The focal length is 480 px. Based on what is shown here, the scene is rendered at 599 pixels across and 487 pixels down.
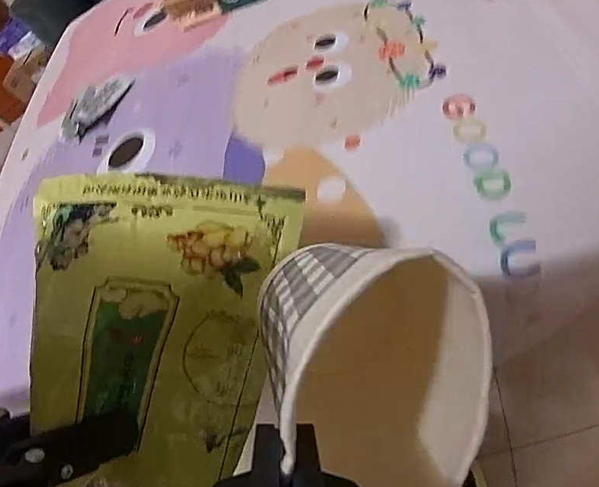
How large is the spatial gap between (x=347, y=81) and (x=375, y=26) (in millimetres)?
67

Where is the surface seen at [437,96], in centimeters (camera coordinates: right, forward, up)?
(8.8, 28.4, 9.6)

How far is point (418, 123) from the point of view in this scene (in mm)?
278

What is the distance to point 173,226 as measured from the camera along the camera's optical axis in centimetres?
17.3

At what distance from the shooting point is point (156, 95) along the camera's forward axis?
0.421 meters

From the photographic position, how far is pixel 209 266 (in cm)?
17.3

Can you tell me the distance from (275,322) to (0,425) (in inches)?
4.39

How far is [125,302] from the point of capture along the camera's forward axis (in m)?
0.162

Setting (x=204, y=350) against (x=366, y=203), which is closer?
(x=204, y=350)

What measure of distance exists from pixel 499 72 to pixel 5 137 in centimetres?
275.3

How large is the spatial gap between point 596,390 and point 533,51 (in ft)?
2.237

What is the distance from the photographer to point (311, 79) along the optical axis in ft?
1.106

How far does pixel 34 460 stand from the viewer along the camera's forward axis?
4.74 inches

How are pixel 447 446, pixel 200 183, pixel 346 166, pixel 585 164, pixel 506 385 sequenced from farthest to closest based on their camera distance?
pixel 506 385 → pixel 346 166 → pixel 585 164 → pixel 200 183 → pixel 447 446

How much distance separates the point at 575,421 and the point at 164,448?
0.787 m

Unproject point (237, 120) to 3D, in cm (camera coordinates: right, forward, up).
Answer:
(-4.5, 34.7, 9.3)

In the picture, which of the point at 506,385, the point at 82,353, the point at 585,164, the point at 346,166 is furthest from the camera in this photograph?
the point at 506,385

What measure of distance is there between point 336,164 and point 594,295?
170mm

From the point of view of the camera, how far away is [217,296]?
0.566 ft

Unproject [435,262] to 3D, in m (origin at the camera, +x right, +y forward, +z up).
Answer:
(0.036, 0.124, -0.004)

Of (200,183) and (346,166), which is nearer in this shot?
(200,183)

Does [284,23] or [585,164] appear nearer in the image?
[585,164]

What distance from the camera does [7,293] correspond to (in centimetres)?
37.6
